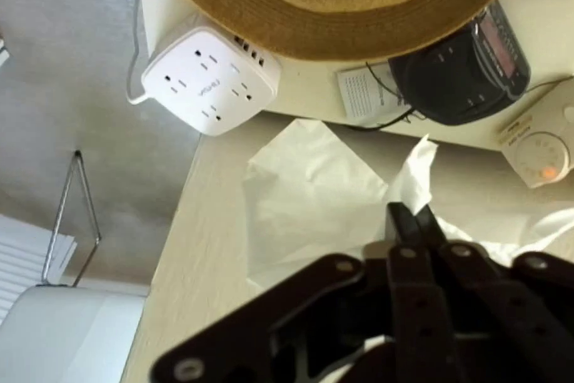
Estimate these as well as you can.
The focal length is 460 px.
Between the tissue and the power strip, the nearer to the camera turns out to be the tissue.
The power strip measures 10.6 centimetres across.
